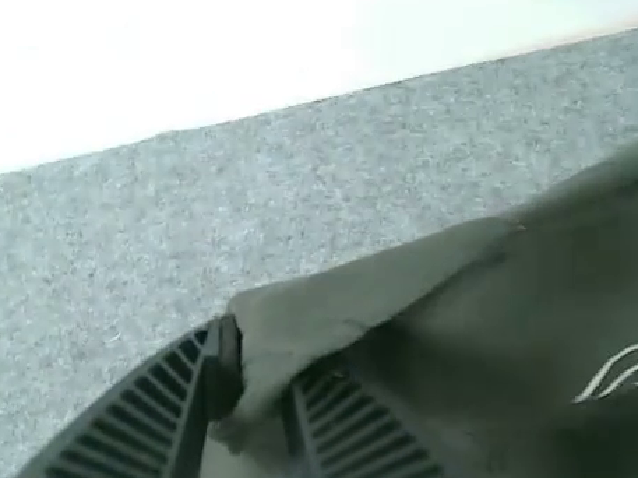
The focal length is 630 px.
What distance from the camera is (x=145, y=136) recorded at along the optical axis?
55.0 cm

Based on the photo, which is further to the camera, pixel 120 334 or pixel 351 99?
pixel 351 99

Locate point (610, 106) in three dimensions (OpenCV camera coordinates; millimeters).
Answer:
(218, -99, 486)

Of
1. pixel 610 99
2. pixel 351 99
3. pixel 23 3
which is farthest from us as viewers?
pixel 351 99

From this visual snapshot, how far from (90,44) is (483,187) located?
0.315 m

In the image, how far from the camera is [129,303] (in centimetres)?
46.1

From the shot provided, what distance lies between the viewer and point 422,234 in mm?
452

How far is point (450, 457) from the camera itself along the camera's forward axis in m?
0.092

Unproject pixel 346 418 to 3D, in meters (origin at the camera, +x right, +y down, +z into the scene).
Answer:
(0.004, 0.029, 0.103)

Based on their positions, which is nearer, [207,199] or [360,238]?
[360,238]

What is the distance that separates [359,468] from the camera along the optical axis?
0.304ft

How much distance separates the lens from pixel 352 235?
1.513ft

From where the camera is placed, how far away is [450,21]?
497 millimetres

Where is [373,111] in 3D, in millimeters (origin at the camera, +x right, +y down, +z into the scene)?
(45, -106, 526)

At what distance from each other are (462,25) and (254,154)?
0.193 m

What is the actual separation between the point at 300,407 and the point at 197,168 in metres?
0.437

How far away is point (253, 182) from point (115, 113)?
5.53 inches

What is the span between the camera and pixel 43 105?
516 mm

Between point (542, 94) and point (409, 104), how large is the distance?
101mm

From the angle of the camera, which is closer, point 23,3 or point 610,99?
point 23,3

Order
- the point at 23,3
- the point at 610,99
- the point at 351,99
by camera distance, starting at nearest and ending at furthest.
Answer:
the point at 23,3, the point at 610,99, the point at 351,99

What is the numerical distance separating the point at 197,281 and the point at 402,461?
383 millimetres

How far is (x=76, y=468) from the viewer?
0.087 metres
